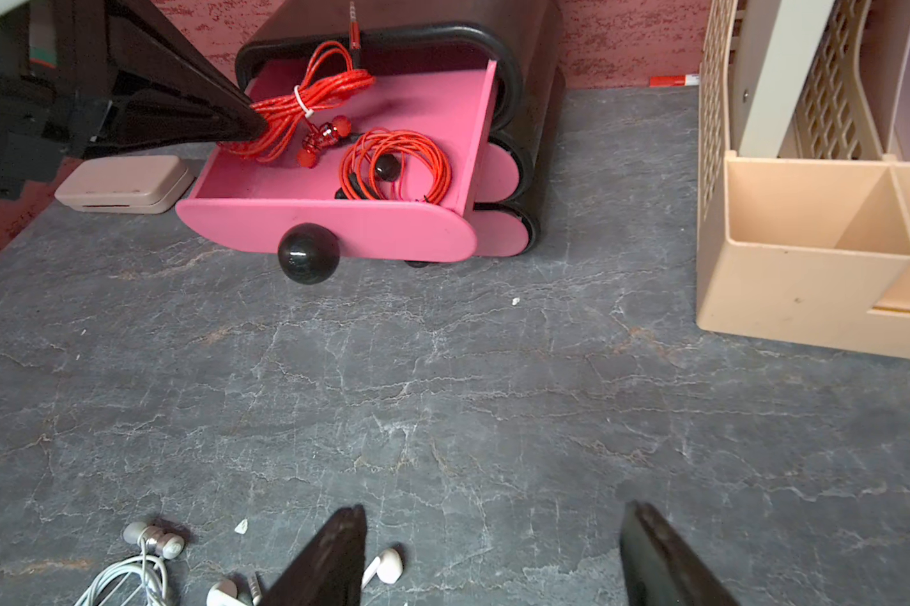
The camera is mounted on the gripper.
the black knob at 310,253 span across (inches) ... 1.2
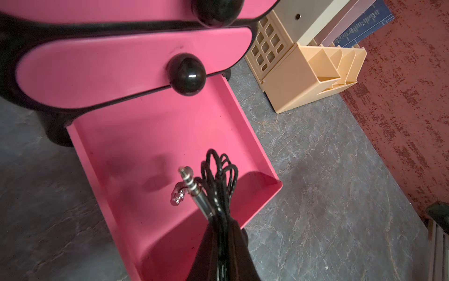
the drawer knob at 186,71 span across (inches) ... 1.1
